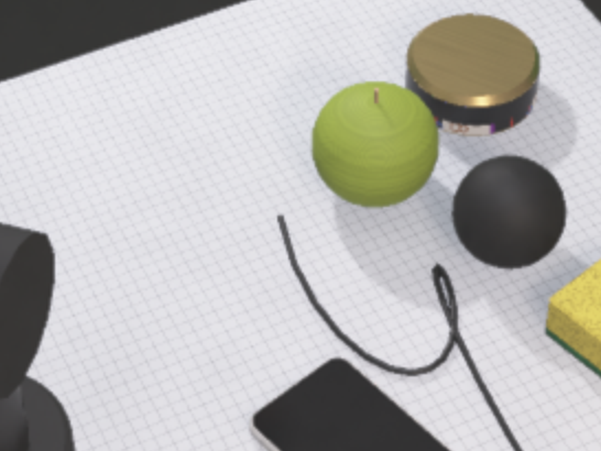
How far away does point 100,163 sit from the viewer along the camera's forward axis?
1.164 meters

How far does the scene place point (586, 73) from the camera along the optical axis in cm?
121.5

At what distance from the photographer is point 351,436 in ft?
3.333

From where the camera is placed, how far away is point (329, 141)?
1098 mm

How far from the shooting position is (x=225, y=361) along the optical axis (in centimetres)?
106.0
